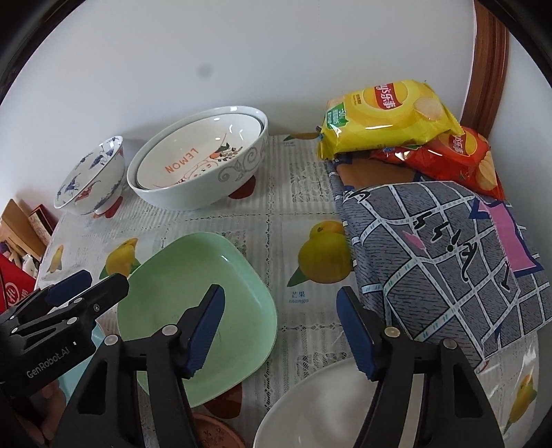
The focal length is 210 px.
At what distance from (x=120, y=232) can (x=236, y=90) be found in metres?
0.28

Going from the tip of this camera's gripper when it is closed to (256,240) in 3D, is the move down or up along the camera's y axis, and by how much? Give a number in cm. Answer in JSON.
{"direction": "up", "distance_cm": 3.2}

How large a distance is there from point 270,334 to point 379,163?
0.24 metres

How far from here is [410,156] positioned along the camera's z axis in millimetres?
221

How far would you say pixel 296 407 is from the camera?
0.09 m

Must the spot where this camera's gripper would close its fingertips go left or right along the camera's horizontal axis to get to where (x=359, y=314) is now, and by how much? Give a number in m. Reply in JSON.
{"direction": "right", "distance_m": 0.033}

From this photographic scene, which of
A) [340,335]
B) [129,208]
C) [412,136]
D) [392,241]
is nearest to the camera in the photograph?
[392,241]

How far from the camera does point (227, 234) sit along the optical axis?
21.9 cm

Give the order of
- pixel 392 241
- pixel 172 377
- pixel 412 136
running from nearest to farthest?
pixel 172 377 → pixel 392 241 → pixel 412 136

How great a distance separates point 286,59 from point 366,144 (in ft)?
0.61

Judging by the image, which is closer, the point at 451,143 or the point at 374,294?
the point at 374,294

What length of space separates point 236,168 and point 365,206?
0.407ft

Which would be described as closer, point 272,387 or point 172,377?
point 172,377

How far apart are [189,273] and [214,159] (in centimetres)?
17.6

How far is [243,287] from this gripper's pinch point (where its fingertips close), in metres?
0.07

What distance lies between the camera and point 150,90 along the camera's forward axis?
25.2cm

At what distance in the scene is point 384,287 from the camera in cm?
13.0

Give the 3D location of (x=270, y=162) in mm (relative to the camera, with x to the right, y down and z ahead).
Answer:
(-13, -104, 289)

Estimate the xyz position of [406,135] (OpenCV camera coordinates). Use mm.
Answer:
(141, -111, 188)

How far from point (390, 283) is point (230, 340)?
0.13m

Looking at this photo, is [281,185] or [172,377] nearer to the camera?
[172,377]

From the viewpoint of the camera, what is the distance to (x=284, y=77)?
0.883 ft

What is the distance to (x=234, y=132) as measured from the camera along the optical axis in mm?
289

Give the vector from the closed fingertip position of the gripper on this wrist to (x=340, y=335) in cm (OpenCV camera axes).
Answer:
(4.8, 4.5, 2.6)

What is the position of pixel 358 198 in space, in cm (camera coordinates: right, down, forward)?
(6.8, -3.2, 17.5)

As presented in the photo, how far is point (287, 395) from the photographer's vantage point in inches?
3.43

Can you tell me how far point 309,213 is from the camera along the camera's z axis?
22.7 cm
